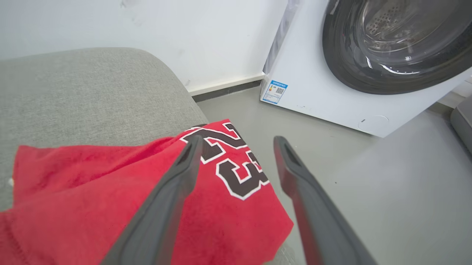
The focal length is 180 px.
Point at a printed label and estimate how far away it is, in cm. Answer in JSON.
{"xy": [277, 87], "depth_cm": 77.5}
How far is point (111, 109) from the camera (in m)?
0.21
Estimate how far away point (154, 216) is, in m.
0.06
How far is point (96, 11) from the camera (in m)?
0.36
